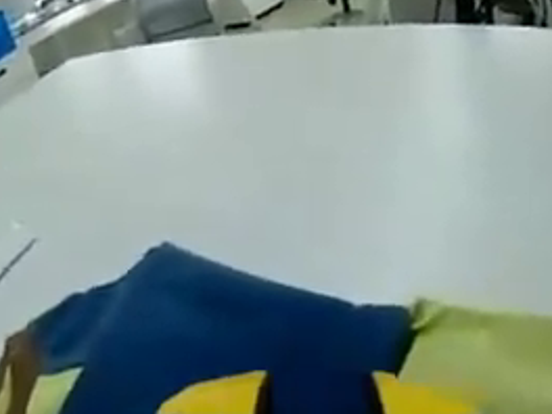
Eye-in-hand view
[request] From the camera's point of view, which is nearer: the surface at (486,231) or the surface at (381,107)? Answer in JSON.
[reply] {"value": "surface at (486,231)"}
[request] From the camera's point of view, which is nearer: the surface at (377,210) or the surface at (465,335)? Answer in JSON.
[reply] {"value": "surface at (465,335)"}
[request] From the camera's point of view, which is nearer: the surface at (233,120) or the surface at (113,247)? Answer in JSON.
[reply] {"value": "surface at (113,247)"}
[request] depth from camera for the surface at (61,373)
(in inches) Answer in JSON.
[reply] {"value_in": 7.7}
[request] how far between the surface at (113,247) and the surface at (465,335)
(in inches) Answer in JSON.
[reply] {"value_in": 8.6}
